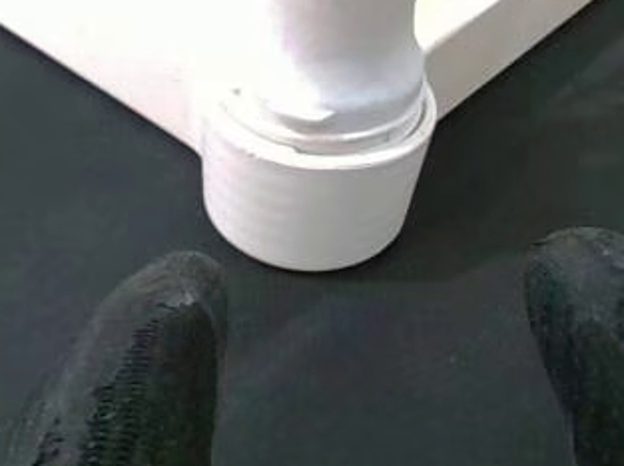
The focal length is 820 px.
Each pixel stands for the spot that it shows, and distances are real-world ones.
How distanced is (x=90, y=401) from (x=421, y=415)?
124mm

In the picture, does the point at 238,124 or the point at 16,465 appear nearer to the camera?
the point at 16,465

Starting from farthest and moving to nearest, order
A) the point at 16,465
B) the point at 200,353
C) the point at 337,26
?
the point at 337,26
the point at 200,353
the point at 16,465

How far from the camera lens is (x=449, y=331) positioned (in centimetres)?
20.1

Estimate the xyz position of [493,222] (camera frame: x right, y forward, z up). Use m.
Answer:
(0.052, 0.231, 0.003)

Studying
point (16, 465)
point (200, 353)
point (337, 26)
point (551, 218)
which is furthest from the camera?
point (551, 218)

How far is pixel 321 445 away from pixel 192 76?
123mm

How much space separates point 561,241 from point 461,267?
122mm

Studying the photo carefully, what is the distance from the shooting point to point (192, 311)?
0.09 metres

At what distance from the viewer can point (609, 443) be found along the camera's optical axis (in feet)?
0.25

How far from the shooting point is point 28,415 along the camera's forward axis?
2.81 inches

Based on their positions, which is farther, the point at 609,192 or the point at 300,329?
the point at 609,192

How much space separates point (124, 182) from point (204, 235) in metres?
0.03

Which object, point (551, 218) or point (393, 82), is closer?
point (393, 82)

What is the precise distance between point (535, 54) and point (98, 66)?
6.28 inches

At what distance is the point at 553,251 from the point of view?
0.308 feet

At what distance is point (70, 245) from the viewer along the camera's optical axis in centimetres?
20.6

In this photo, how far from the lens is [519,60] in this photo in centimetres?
29.6

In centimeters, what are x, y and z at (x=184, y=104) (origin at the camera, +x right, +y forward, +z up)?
(-3.9, 24.5, 3.9)

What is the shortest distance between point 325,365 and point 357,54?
0.07 m

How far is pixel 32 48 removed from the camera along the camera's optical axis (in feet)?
0.86

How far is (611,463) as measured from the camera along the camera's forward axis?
7.7cm

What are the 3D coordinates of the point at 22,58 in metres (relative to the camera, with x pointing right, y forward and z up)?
(-0.094, 0.261, 0.057)
